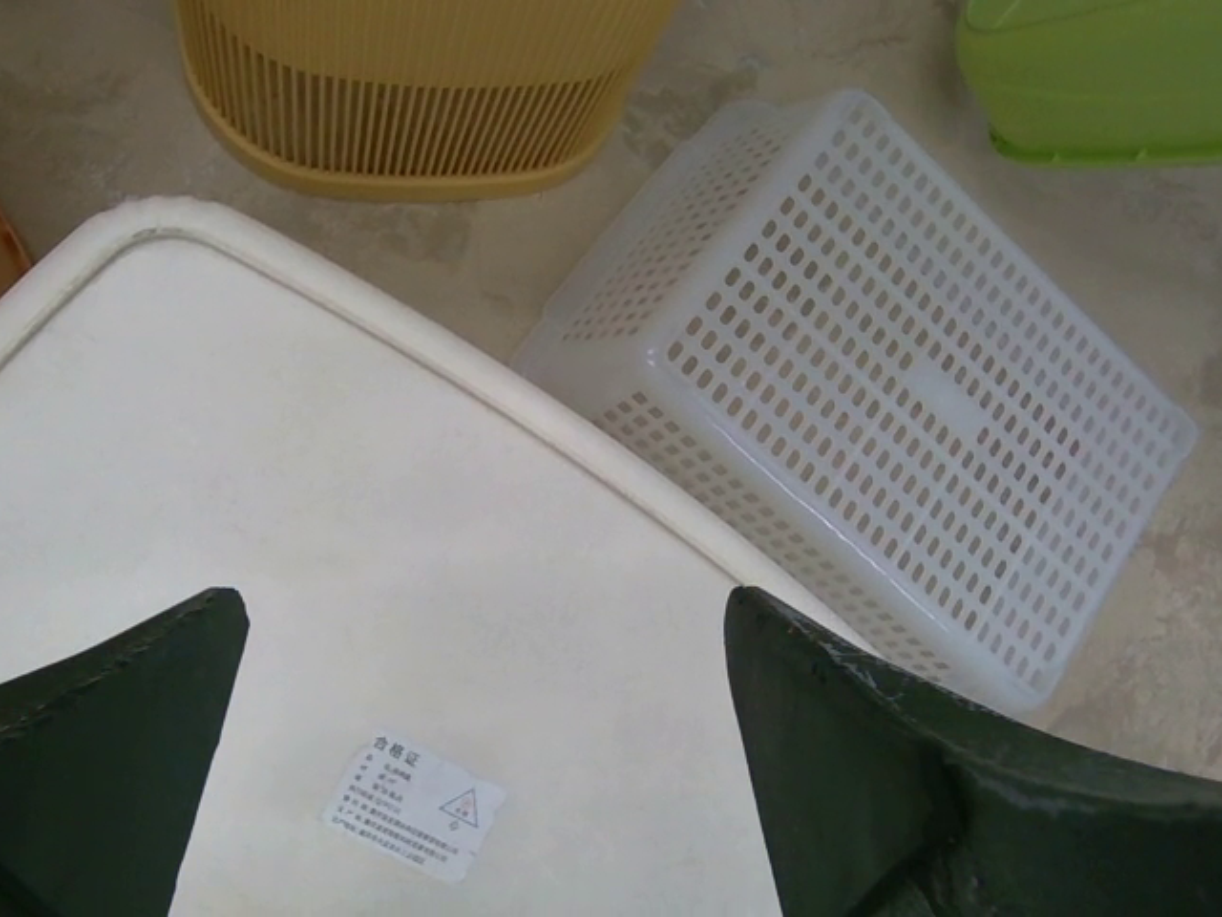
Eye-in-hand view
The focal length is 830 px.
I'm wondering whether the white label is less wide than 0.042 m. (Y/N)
Y.

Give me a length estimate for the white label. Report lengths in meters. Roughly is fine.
0.05 m.

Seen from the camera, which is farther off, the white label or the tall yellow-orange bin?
The tall yellow-orange bin.

